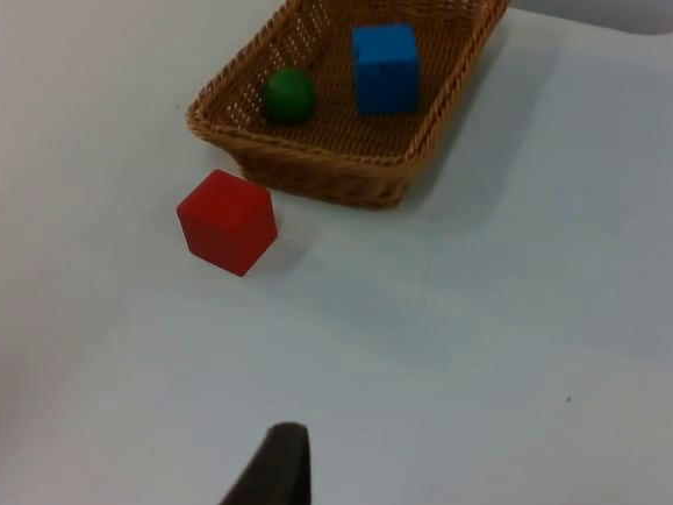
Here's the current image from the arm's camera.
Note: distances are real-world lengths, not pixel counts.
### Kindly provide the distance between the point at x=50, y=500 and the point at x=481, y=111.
~17.7 inches

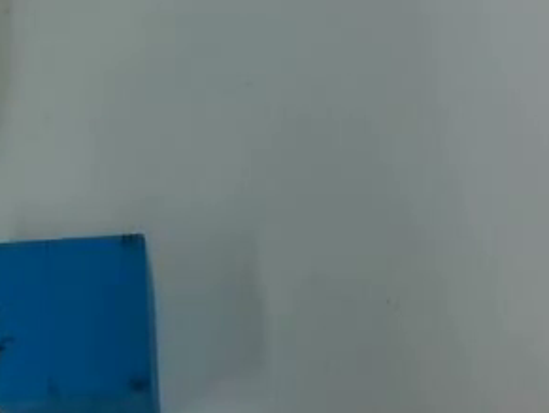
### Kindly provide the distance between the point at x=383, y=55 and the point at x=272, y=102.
~1.8 inches

